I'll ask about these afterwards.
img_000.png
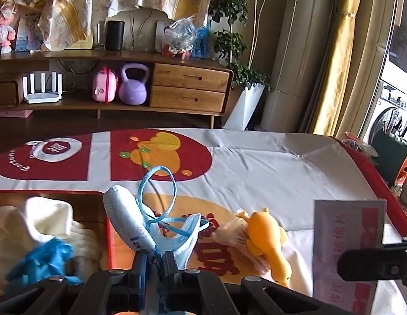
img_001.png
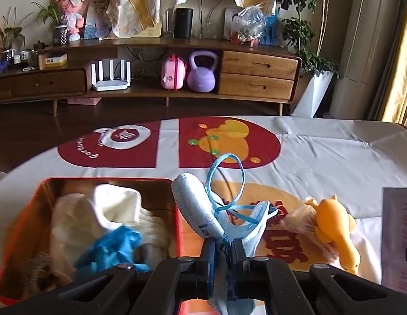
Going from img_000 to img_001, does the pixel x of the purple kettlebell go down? No
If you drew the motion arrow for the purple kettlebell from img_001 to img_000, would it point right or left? Left
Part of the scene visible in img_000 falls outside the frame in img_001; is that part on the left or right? Right
